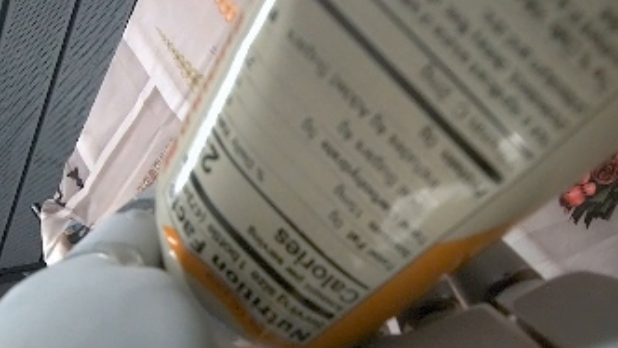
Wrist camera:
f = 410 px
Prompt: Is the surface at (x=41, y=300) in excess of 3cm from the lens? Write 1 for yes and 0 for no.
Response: 1

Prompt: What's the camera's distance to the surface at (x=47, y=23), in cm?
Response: Around 133.4cm.

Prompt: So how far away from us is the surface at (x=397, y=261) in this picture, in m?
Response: Around 0.067m.

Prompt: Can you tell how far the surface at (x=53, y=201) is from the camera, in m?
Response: Around 0.838m.

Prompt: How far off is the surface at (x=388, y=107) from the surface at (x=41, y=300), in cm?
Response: Around 5.7cm.

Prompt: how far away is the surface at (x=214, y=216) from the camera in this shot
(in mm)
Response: Around 71mm.

